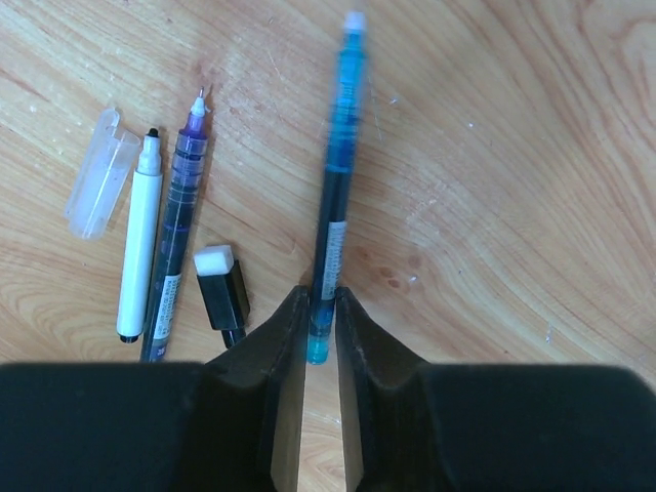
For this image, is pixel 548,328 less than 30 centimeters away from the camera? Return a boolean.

True

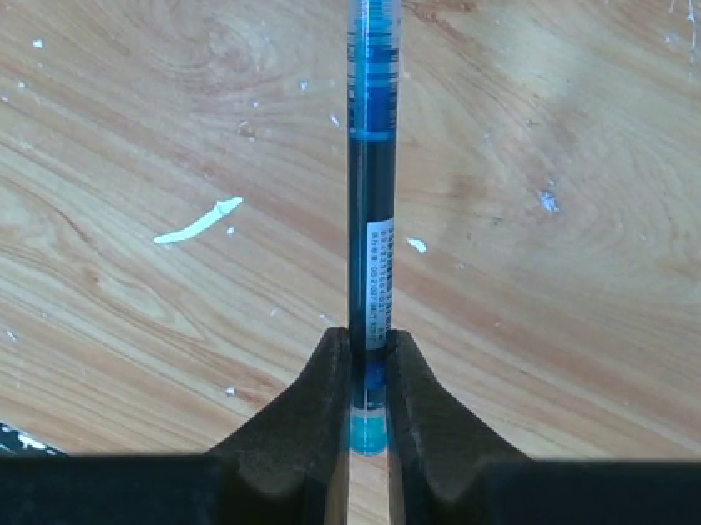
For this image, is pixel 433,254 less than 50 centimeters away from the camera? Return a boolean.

True

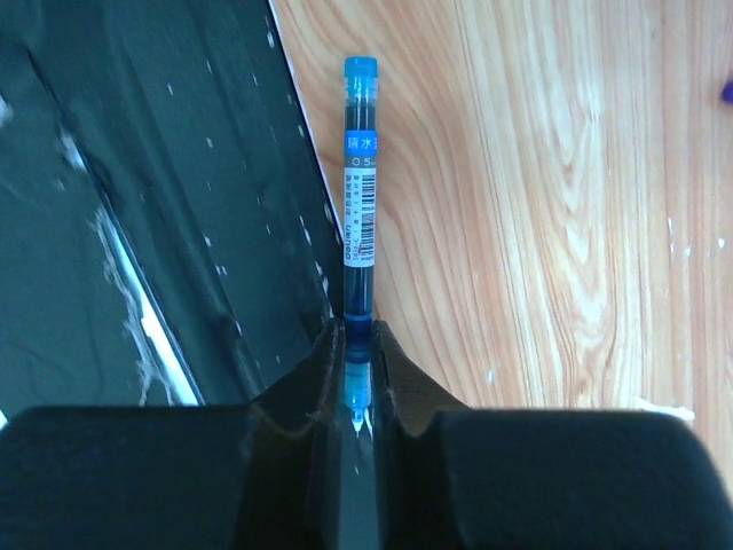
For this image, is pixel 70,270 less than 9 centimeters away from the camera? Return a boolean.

False

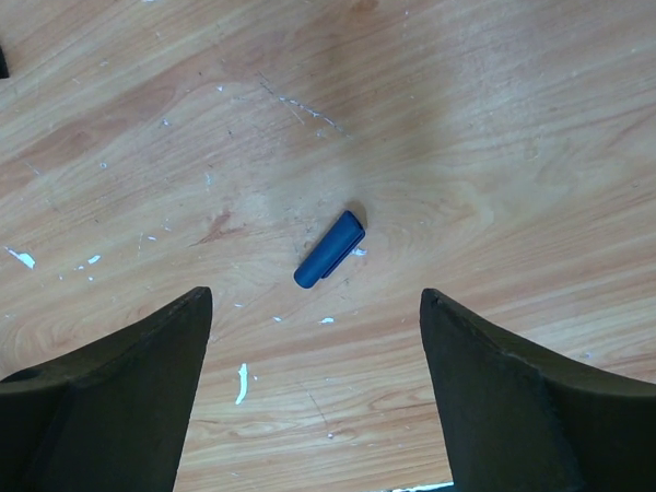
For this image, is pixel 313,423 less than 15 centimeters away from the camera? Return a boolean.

False

